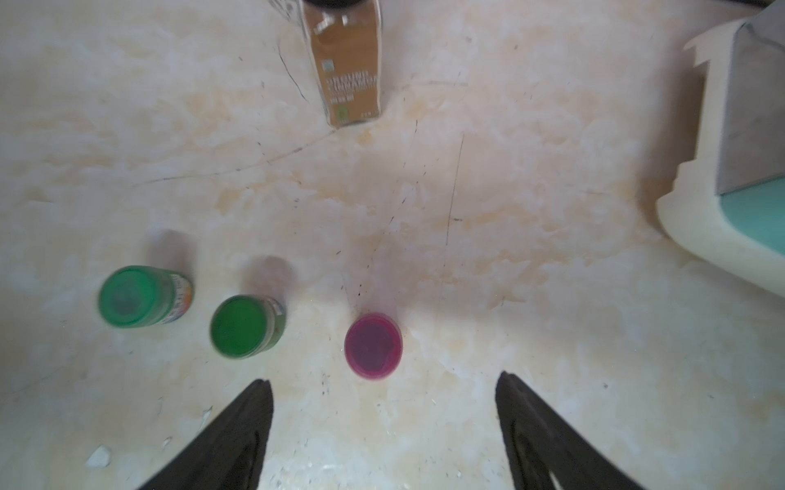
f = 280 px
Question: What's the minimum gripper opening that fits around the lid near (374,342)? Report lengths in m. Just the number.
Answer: 0.032

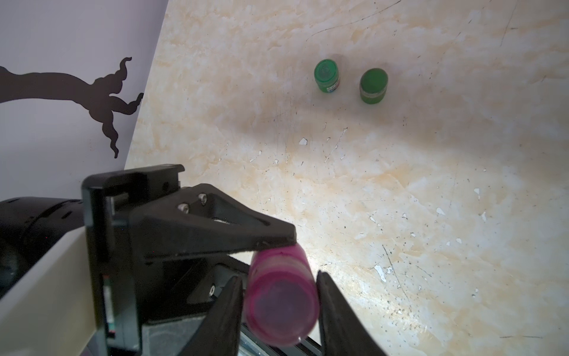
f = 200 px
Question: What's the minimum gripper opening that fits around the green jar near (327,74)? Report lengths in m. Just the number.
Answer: 0.033

